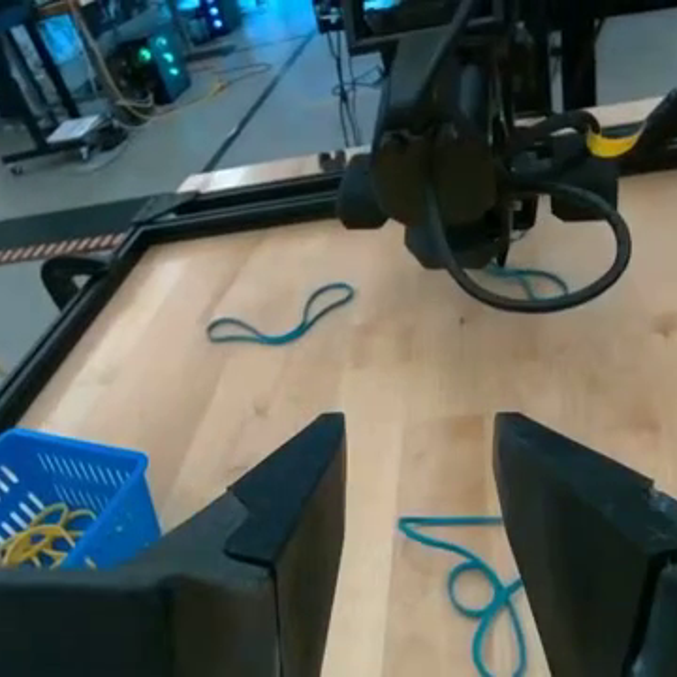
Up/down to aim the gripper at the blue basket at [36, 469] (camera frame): down
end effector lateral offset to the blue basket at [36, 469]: left by 20.5 cm
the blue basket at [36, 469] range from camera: 35.7 cm
